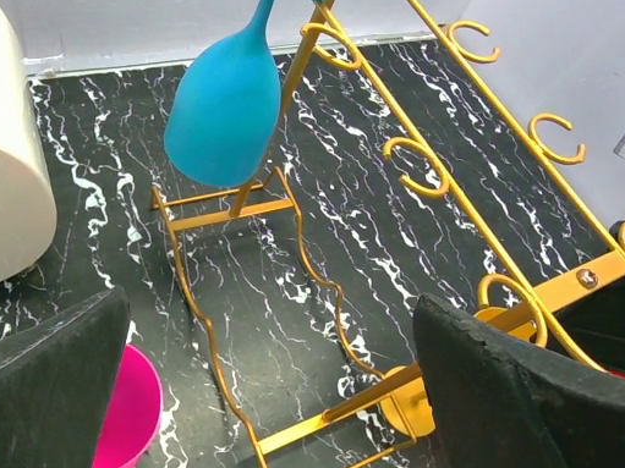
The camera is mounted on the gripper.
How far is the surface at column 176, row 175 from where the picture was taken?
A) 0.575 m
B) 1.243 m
A) 0.575 m
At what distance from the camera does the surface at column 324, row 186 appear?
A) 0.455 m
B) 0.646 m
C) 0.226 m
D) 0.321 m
B) 0.646 m
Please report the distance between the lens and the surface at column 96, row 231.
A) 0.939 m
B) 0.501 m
B) 0.501 m
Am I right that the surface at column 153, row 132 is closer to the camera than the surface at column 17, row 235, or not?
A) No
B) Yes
A) No
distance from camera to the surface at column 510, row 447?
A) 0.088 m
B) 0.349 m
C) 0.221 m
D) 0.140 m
A) 0.088 m
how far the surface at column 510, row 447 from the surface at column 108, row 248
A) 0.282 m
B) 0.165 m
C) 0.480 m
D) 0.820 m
C) 0.480 m
